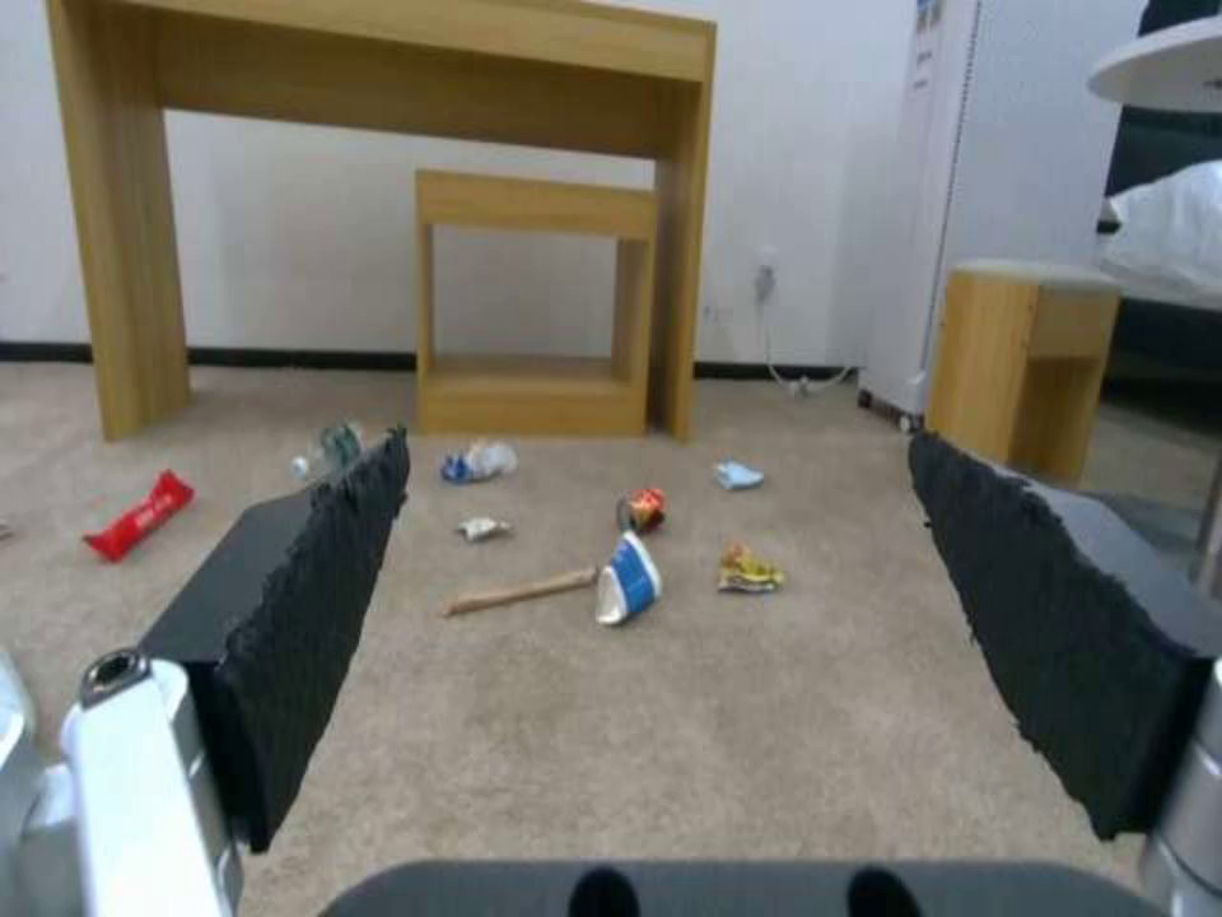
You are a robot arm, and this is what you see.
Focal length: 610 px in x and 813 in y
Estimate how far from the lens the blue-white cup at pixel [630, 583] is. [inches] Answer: I'd estimate 35.6 inches.
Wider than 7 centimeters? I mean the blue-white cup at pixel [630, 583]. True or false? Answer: true
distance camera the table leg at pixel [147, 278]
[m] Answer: It's about 1.446 meters away.
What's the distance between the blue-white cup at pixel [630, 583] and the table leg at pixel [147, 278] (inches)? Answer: approx 53.0 inches
